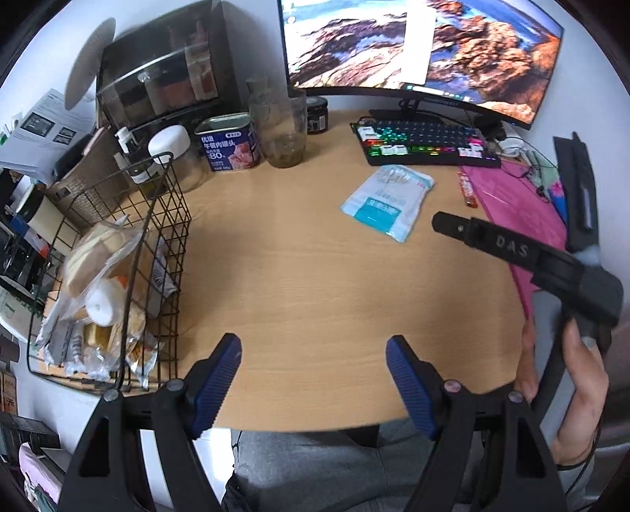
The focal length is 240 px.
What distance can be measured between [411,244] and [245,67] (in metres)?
0.49

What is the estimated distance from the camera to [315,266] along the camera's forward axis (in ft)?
0.88

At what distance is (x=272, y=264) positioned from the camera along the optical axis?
27.2 centimetres

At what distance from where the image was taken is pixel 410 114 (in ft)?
1.48

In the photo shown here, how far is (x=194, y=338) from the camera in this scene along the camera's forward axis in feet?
0.76

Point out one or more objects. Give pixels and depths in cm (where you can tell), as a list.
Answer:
- lit keyboard [425, 144]: 35.9 cm
- black wire basket [163, 221]
- dark jar [317, 114]: 38.7 cm
- small red packet [467, 191]: 31.9 cm
- glass jar [284, 130]
- blue can [228, 142]: 31.6 cm

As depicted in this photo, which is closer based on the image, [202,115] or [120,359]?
[120,359]

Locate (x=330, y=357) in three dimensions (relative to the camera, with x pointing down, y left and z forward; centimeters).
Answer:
(9.1, -1.7, 22.1)

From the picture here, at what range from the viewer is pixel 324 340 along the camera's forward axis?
22.9 centimetres

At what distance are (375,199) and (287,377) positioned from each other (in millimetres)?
245

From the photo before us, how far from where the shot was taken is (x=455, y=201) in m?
0.32

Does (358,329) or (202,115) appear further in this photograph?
(202,115)

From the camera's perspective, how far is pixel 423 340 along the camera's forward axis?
0.728 ft

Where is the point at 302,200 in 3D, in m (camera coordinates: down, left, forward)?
(-0.087, 0.015, 0.319)

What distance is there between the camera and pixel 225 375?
8.7 centimetres

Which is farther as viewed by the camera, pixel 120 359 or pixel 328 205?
pixel 328 205

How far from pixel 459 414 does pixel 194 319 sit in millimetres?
261

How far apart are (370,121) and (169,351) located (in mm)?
488
